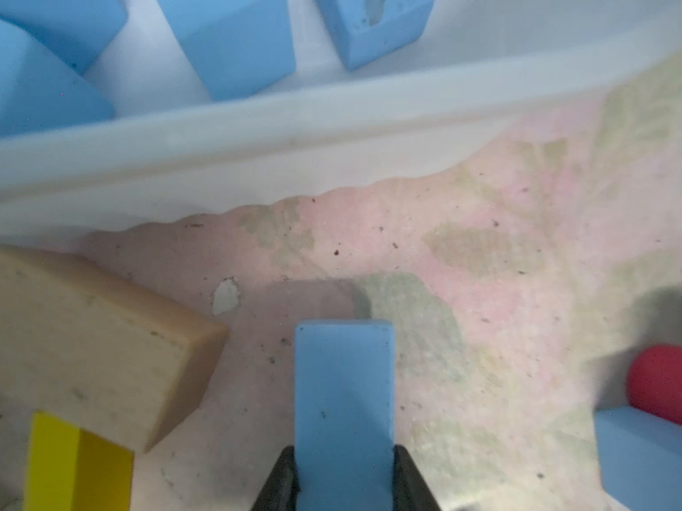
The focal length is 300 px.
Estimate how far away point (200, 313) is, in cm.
9.7
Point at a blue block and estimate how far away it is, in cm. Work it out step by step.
Location: (235, 35)
Opposite edges: (183, 50), (293, 50)
Span in the image = 293 - 183 = 110 px
Real span ~ 3.0 cm
Distance = focal length * real span / span in the image = 300 * 3.0 / 110 = 8.2 cm
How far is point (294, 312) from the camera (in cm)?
9.9
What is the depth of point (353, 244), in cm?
10.0
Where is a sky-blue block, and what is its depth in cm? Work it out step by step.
Location: (343, 350)
Opposite edges: (294, 423), (393, 423)
Span in the image = 393 - 294 = 99 px
Real span ~ 2.7 cm
Distance = focal length * real span / span in the image = 300 * 2.7 / 99 = 8.2 cm
